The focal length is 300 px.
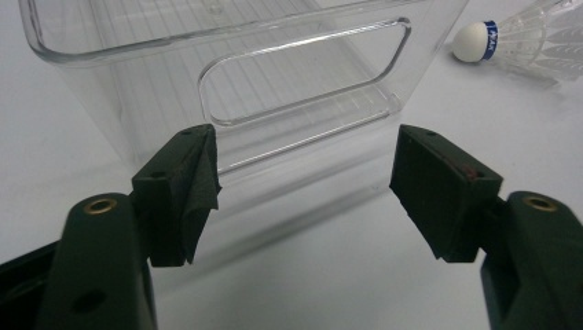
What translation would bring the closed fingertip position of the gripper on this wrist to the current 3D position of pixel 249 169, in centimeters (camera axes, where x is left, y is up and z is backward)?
(2.6, -0.7, -4.5)

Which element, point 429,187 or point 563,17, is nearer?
point 429,187

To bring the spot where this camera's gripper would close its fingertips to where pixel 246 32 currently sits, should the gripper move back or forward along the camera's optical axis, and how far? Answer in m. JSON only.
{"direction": "back", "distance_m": 0.023}

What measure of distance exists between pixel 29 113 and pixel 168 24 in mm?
99

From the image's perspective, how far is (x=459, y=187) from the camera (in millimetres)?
77

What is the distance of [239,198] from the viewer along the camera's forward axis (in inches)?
5.69

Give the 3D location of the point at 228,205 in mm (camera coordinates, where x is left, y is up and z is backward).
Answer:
(30, -19, -142)

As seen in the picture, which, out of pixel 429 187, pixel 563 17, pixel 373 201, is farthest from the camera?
pixel 563 17

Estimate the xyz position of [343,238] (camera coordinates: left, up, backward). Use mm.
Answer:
(-24, -34, -140)

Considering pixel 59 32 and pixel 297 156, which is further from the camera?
pixel 59 32

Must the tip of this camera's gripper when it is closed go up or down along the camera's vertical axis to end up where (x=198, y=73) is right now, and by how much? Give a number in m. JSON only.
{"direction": "up", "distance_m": 0.024}

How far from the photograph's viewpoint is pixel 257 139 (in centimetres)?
16.2

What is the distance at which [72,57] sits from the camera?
71 mm

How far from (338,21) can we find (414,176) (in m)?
0.057

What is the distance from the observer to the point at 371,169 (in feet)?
0.531

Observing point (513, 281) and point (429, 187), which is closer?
point (513, 281)

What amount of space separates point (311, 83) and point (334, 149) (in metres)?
0.050

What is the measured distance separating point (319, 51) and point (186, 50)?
0.462 ft

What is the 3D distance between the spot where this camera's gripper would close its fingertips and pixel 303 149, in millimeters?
56

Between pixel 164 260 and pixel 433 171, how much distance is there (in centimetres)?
8.0

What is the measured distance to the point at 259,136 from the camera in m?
0.163

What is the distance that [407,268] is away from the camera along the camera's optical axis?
13.6 cm

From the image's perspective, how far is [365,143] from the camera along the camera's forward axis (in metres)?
0.170

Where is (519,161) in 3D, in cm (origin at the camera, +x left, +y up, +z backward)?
(-13.5, 0.2, -17.6)

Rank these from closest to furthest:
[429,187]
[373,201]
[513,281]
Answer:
[513,281]
[429,187]
[373,201]

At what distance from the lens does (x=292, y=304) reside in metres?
0.123

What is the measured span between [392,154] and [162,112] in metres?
0.121
